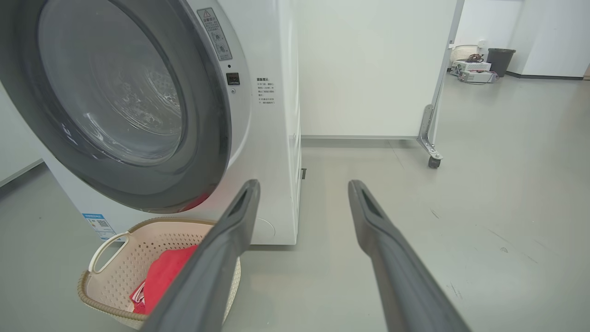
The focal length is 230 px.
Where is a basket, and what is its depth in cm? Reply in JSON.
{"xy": [107, 285], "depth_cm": 44.0}
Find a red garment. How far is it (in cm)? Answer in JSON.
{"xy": [167, 266], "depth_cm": 47.3}
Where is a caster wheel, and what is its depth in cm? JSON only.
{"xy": [433, 162], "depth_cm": 92.9}
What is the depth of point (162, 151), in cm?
45.7
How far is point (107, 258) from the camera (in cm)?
61.0
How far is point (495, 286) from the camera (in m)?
0.506
